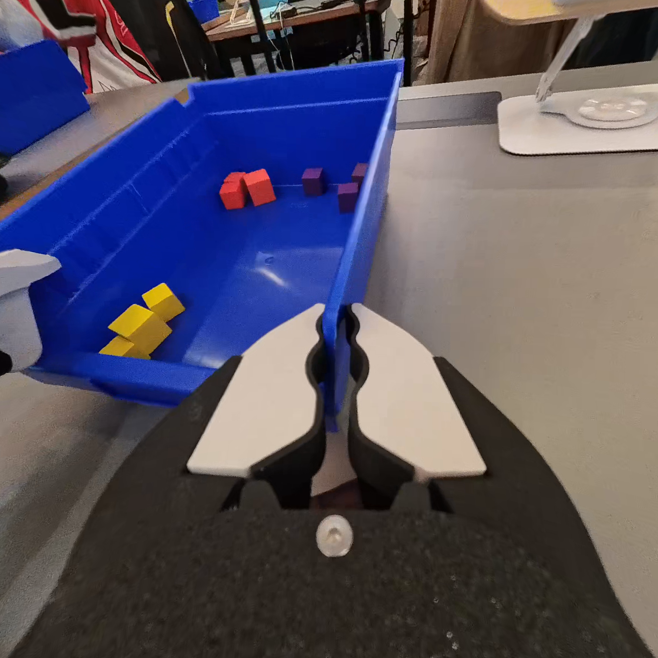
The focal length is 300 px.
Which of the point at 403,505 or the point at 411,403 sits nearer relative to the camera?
the point at 403,505

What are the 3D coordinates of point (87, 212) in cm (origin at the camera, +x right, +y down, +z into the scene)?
(-17.2, -8.3, 22.1)

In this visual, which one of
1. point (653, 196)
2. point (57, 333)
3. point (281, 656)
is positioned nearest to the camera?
point (281, 656)

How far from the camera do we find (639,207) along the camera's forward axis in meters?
0.24

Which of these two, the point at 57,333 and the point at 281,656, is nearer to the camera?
the point at 281,656

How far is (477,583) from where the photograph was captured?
4.3 cm

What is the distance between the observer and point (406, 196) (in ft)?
1.03

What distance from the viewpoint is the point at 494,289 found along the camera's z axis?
21.7 centimetres

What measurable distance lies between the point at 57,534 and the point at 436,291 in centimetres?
28.0

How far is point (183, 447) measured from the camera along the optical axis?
2.69 inches

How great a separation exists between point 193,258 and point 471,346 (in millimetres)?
262

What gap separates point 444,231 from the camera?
268 mm

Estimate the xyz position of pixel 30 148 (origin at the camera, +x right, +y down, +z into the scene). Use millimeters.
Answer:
(-495, -302, 520)

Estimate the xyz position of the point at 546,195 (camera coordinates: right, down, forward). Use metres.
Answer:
(0.205, -0.125, 0.272)

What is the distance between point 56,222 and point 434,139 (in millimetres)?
405

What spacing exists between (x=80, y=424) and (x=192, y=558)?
0.23 meters

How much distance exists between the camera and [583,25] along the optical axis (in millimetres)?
246

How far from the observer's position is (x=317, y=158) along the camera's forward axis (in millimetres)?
320

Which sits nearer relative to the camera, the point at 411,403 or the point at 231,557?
the point at 231,557

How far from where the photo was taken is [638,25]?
1046 mm

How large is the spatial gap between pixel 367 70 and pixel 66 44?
67.1 cm

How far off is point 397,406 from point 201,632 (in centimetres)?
5.5

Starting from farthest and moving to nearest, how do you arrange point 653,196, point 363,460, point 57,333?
point 653,196, point 57,333, point 363,460
